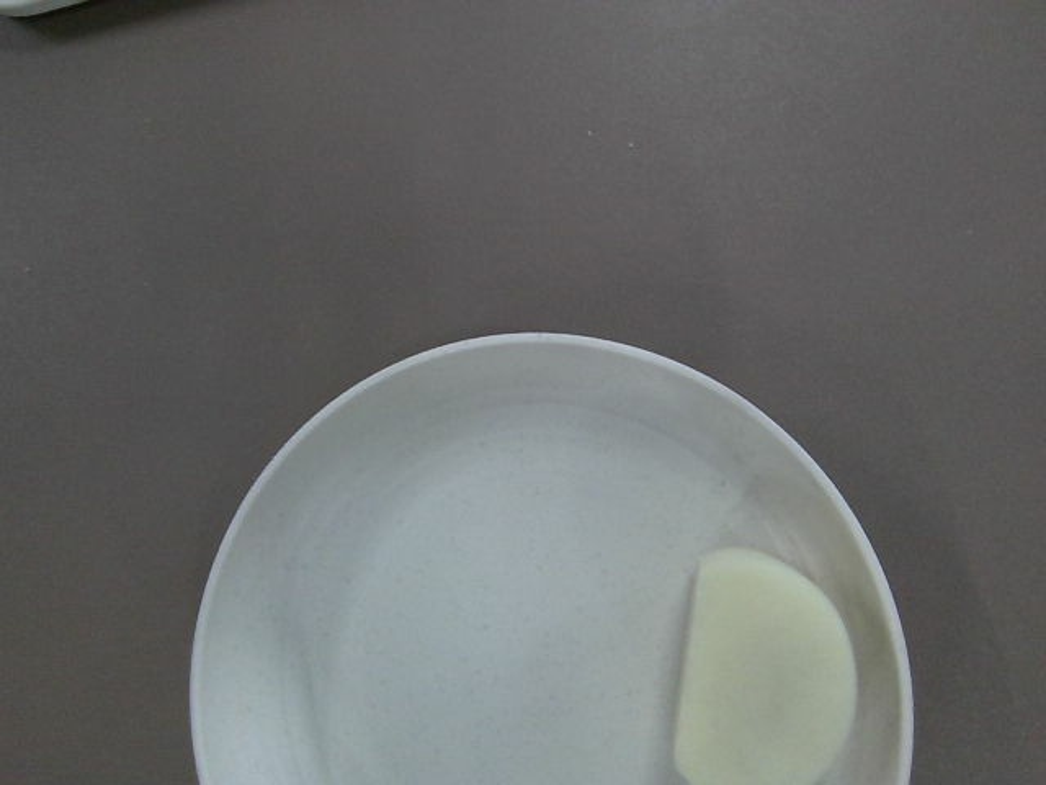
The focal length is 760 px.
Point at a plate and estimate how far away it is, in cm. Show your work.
Location: (327, 444)
Endpoints: (214, 559), (876, 559)
Size in pixels = 876 − 214 = 662 px
Physical size ≈ 19.1 cm
Depth = focal length × physical size / size in pixels = 760 × 19.1 / 662 = 21.9 cm
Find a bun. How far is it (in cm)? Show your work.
Location: (770, 687)
Endpoints: (682, 662), (856, 682)
Size in pixels = √((856 − 682)² + (682 − 662)²) = 175 px
Physical size ≈ 4.8 cm
Depth = focal length × physical size / size in pixels = 760 × 4.8 / 175 = 20.8 cm
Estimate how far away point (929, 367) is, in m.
0.231
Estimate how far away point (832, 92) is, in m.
0.248
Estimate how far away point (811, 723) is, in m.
0.213
